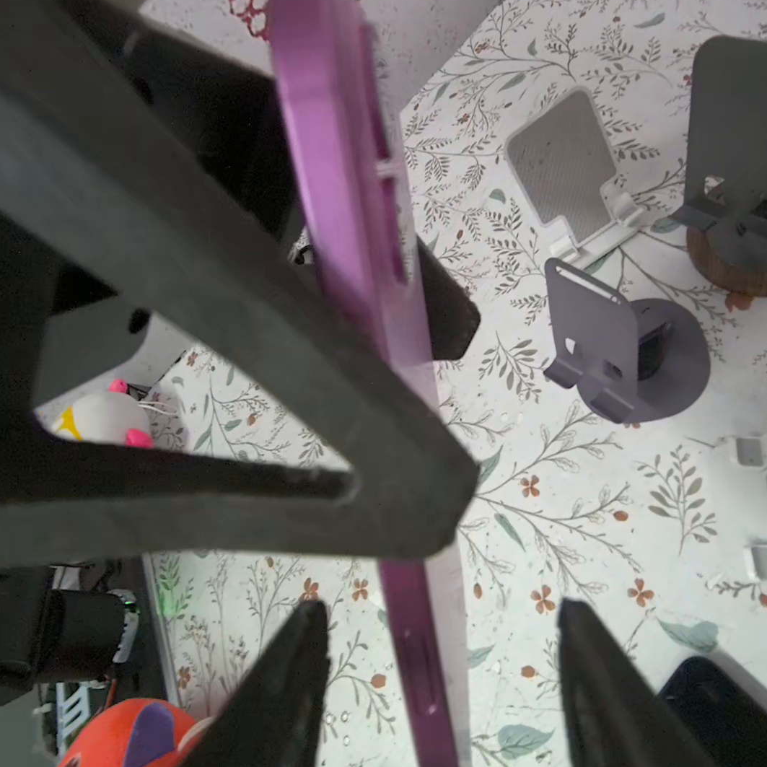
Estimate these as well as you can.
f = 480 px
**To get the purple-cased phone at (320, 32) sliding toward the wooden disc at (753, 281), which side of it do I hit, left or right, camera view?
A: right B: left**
B

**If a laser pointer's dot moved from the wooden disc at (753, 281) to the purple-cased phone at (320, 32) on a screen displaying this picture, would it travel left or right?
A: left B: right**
A

